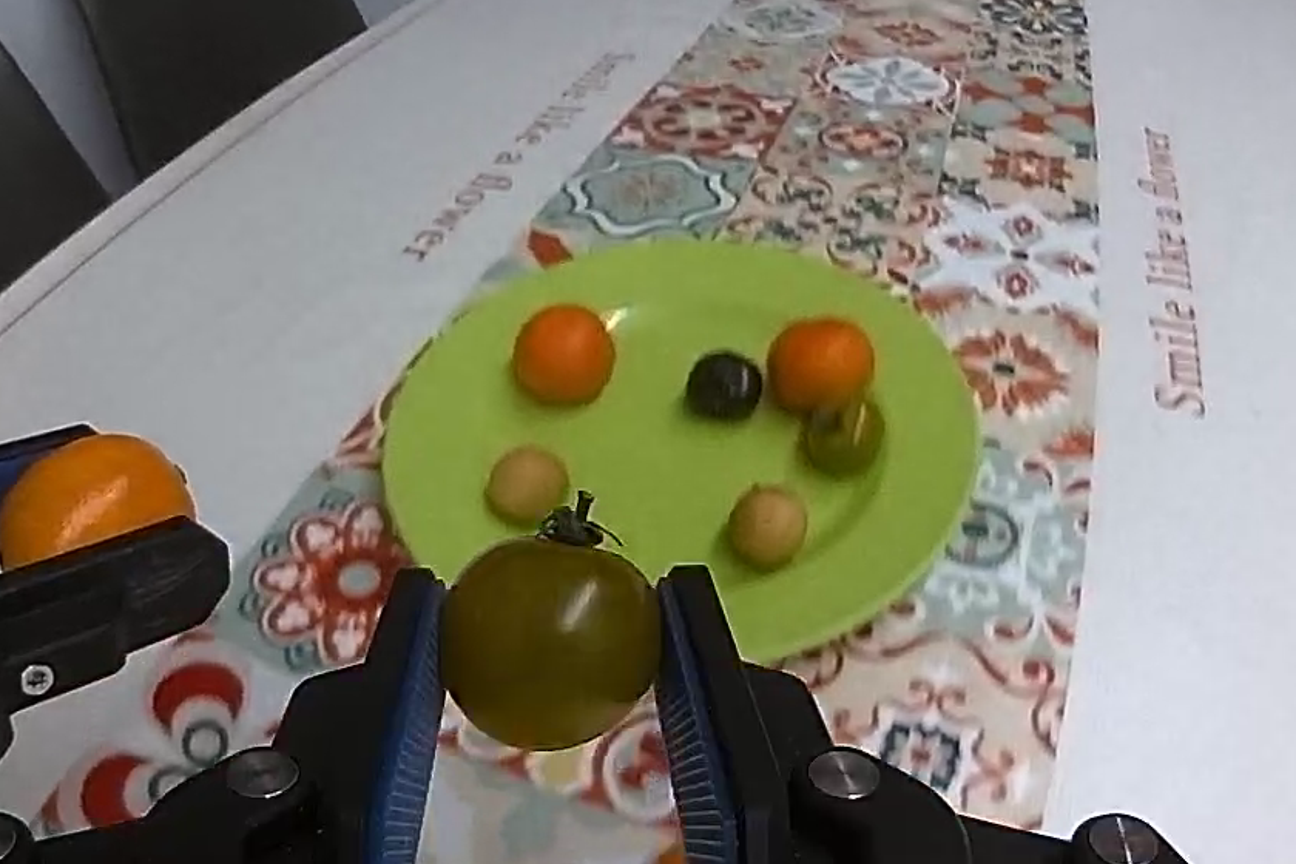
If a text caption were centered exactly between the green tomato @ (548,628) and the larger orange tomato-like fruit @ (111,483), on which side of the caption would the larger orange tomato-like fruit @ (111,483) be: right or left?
left
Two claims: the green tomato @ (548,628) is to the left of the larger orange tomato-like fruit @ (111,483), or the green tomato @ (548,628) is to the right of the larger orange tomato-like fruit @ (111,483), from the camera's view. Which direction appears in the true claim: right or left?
right
